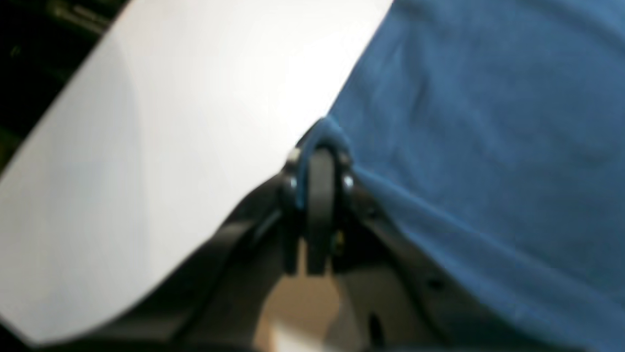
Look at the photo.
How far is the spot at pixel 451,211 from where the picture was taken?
approx. 196 millimetres
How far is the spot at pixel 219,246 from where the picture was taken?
approx. 70 millimetres
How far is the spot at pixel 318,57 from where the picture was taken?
approx. 235 millimetres
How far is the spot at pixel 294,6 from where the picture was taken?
approx. 250 millimetres
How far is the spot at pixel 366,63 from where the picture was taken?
approx. 231 millimetres
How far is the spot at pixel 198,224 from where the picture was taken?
approx. 197 millimetres
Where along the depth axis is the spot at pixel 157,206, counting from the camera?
approx. 202 millimetres
